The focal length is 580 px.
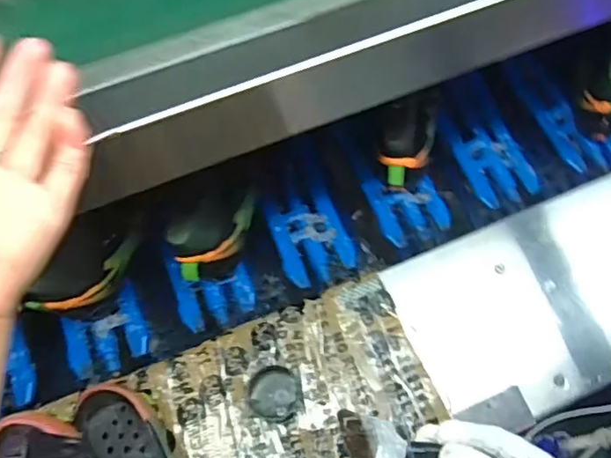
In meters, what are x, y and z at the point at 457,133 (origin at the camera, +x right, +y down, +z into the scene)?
(0.220, -0.138, 0.820)

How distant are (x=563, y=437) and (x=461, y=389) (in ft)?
0.562

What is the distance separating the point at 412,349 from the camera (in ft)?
2.260

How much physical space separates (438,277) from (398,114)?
209 millimetres

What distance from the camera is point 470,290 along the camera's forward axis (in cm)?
71.7

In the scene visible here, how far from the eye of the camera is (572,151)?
787 mm

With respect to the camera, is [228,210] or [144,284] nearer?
[228,210]

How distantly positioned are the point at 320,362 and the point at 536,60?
0.545 m

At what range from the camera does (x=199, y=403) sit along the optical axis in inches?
27.44

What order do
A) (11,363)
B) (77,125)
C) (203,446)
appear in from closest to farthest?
(77,125)
(203,446)
(11,363)

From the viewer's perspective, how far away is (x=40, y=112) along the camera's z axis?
0.346 metres

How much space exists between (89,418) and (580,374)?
22.00 inches

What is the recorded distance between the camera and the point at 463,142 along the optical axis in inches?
32.23

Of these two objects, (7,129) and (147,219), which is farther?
(147,219)

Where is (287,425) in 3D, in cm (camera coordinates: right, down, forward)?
(-1.7, 22.1, 66.8)

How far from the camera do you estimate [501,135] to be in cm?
81.2

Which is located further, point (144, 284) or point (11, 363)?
point (144, 284)

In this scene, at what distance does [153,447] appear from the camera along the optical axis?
2.203 ft

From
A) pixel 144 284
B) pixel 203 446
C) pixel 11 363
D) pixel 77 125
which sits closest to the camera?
pixel 77 125

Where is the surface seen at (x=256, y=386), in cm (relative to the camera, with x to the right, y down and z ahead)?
(-5.2, 17.9, 68.1)

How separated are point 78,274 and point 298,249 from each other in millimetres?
258

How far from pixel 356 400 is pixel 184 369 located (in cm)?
20.4

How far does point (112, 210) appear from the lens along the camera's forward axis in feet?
2.367
